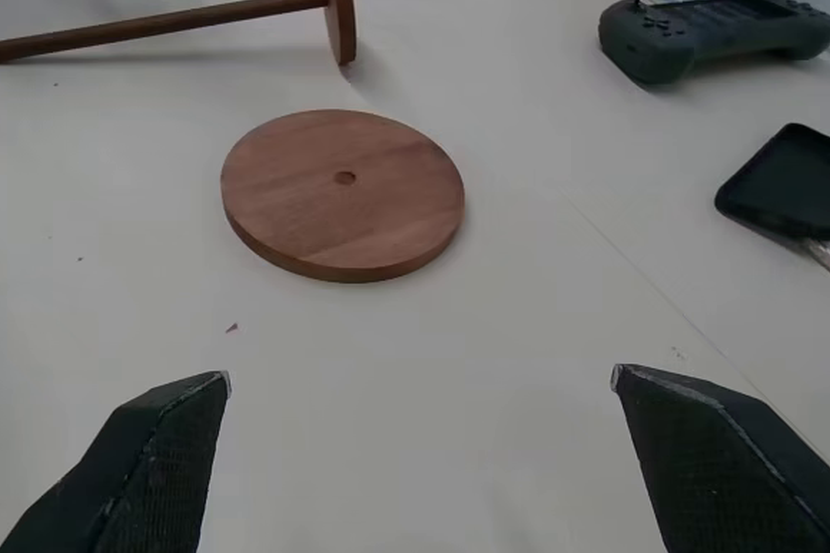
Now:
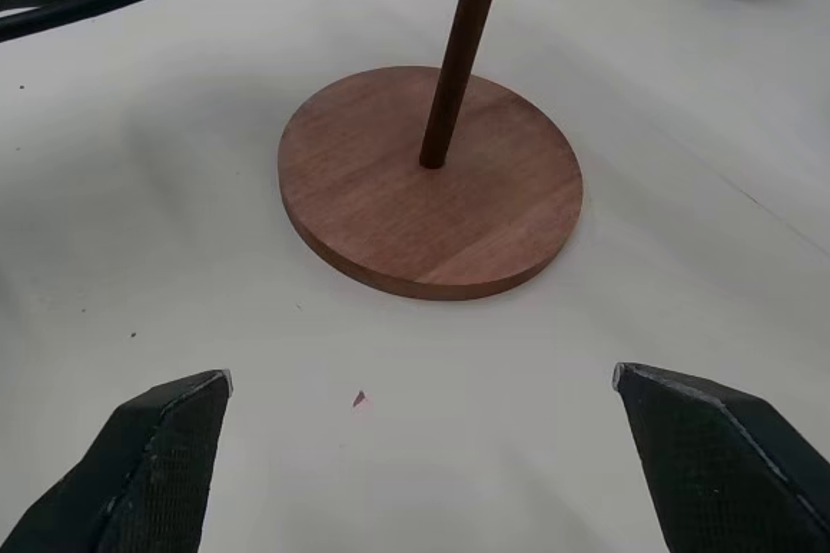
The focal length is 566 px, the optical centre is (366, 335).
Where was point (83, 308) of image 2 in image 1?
[47, 242]
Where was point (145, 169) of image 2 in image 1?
[126, 156]
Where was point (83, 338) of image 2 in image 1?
[40, 262]
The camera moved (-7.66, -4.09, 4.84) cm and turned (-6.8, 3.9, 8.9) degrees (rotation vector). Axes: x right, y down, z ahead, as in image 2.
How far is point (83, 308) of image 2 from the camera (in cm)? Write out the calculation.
In image 1: (47, 242)
Lens distortion: small
Without the rotation = (47, 242) rotated by (6.8, -3.9, -8.9) degrees = (-31, 224)
Disparity in x = -31 - 83 = -114 px
Pixels from centre = -31 - 366 = -397 px
Depth = (focal length · move right - pixels from centre · move ahead) / disparity = (566 · (-7.66) - (-397) · 4.84) / (-114) = (-4335.56 - (-1921.48)) / (-114) = -2414.08 / (-114) = 21.2 cm
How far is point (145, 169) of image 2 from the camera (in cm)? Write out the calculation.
In image 1: (126, 156)
Lens distortion: small
Without the rotation = (126, 156) rotated by (6.8, -3.9, -8.9) degrees = (35, 118)
Disparity in x = 35 - 145 = -110 px
Pixels from centre = 35 - 366 = -331 px
Depth = (focal length · move right - pixels from centre · move ahead) / disparity = (566 · (-7.66) - (-331) · 4.84) / (-110) = (-4335.56 - (-1602.04)) / (-110) = -2733.52 / (-110) = 24.9 cm
